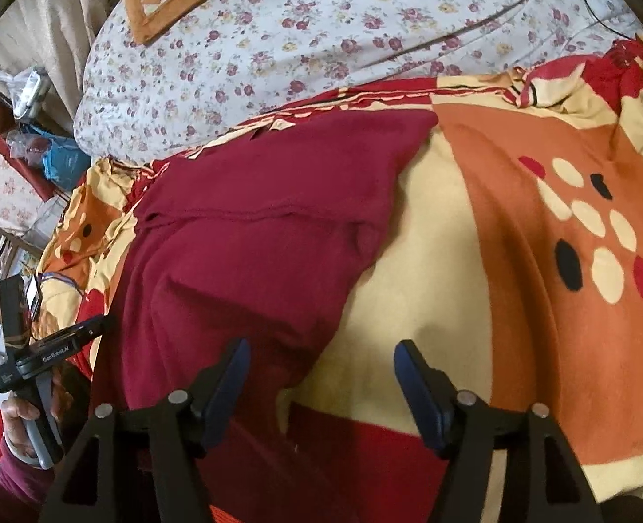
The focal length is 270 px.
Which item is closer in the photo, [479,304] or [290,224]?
[479,304]

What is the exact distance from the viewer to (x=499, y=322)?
0.126 meters

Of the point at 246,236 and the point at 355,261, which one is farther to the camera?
the point at 246,236

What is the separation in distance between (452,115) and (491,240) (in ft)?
0.586

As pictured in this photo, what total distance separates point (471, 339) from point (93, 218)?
76.9 centimetres

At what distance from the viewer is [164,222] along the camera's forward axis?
30.9 cm

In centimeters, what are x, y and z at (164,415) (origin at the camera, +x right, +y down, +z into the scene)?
(-4.6, 4.5, 6.1)

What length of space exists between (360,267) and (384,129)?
0.128 meters

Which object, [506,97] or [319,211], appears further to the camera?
[506,97]

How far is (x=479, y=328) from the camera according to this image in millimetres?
130

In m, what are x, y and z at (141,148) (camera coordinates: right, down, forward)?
(-0.475, -0.306, 0.560)

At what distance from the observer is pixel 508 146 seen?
18.7 cm

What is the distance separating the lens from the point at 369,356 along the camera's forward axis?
0.501 feet

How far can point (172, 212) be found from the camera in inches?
11.74

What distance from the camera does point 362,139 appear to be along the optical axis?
0.215 meters

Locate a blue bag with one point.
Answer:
[63, 160]

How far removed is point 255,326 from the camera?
179 mm

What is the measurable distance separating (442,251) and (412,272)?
0.96 inches
